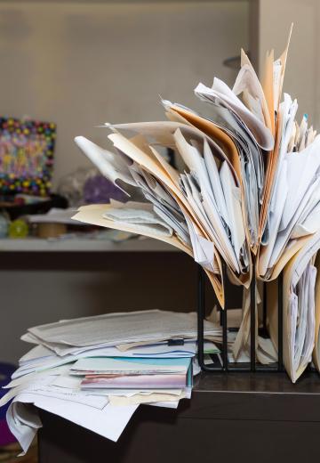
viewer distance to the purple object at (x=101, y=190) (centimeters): 233
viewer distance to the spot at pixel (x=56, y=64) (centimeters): 254
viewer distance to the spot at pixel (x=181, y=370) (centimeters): 126
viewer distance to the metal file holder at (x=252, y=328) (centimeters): 131
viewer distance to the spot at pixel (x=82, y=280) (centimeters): 257
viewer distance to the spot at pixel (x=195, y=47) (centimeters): 251
